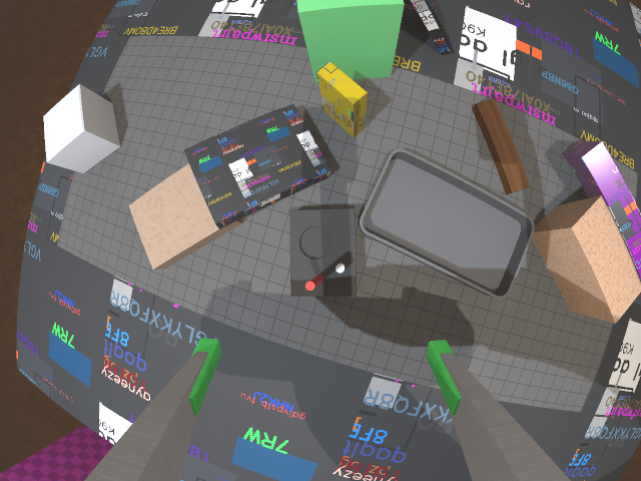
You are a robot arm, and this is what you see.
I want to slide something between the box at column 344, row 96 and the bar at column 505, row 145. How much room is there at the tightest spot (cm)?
approx. 10 cm
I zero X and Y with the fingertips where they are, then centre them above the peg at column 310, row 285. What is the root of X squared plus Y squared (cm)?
approx. 3 cm
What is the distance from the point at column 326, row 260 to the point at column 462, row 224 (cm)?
approx. 12 cm
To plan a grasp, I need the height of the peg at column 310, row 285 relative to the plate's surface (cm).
approx. 6 cm
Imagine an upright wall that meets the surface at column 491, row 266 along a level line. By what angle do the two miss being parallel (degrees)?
approx. 90°
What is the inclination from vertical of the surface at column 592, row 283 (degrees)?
approx. 1°
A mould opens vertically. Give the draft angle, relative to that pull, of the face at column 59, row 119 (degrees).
approx. 90°
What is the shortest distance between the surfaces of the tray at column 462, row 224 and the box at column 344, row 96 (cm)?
approx. 3 cm
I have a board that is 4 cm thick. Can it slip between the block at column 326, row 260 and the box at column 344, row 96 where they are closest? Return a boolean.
true
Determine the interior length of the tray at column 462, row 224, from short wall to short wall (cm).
approx. 13 cm
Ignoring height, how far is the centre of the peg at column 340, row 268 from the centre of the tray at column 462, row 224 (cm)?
approx. 9 cm
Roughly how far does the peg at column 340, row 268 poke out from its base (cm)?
approx. 2 cm
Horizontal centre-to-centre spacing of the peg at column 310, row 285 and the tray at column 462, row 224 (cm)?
approx. 11 cm
